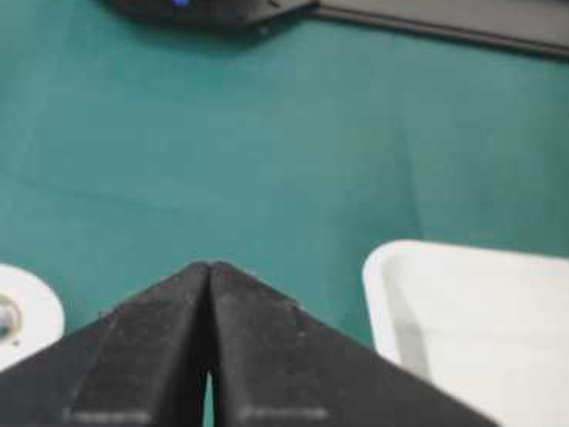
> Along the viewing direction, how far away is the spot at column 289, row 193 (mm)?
~599 mm
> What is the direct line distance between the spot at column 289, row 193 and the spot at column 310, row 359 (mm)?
~494 mm
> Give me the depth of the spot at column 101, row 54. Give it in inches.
~26.5 in
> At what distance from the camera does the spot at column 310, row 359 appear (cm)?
~10.6 cm
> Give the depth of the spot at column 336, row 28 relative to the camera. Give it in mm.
~774 mm
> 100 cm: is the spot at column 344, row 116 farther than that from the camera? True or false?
false
